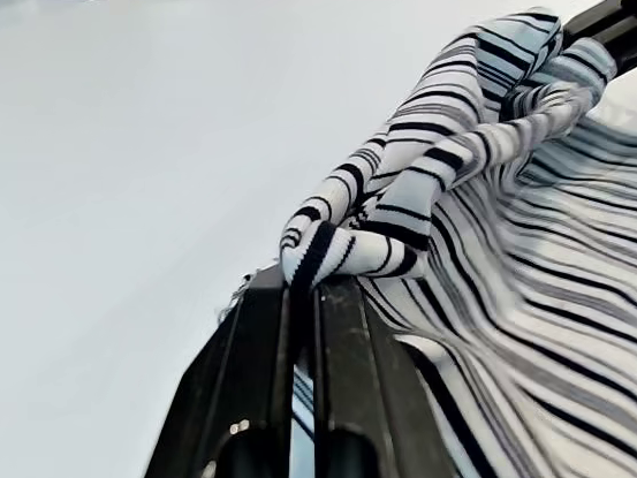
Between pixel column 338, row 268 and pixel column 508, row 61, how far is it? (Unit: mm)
about 153 mm
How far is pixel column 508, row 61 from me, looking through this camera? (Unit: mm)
about 168 mm
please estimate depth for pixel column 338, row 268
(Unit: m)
about 0.076 m
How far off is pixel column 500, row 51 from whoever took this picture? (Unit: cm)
about 16.8 cm
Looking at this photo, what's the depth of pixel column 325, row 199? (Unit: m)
about 0.098 m
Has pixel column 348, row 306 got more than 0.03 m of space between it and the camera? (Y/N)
Y
